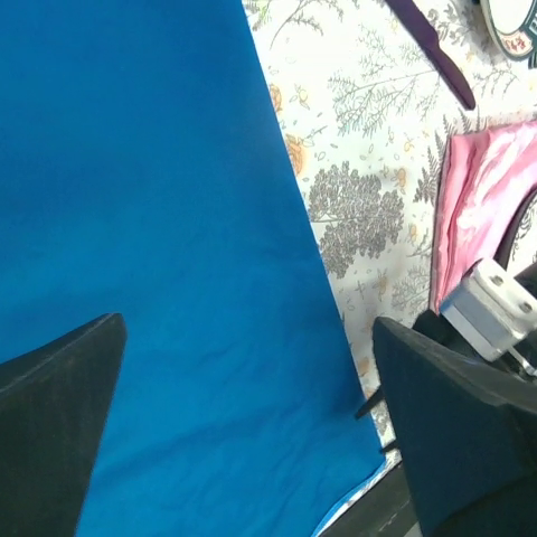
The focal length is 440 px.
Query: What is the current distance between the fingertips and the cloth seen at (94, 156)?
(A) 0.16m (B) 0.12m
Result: (B)
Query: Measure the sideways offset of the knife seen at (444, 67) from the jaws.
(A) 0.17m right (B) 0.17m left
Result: (A)
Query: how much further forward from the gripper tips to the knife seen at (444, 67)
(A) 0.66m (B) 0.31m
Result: (B)
